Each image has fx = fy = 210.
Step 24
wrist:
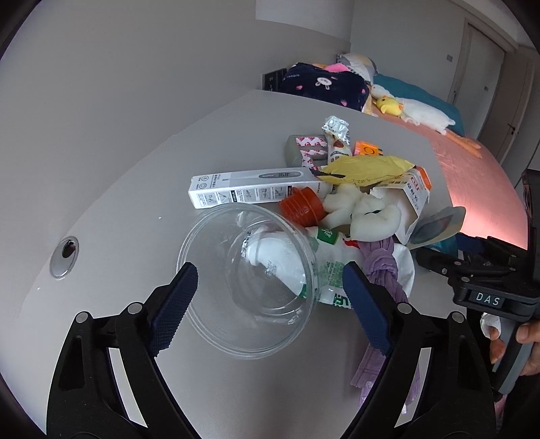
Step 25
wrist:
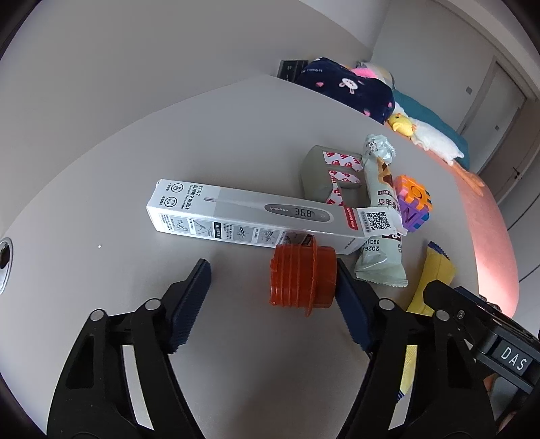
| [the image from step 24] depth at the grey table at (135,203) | 22 centimetres |
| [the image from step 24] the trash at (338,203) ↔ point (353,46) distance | 306 centimetres |
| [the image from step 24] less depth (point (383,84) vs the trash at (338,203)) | the trash at (338,203) |
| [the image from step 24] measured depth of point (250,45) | 40 centimetres |
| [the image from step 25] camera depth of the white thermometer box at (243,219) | 12 centimetres |
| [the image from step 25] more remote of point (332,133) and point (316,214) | point (332,133) |
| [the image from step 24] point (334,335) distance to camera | 14 centimetres |
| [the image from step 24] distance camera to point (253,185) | 21 centimetres |
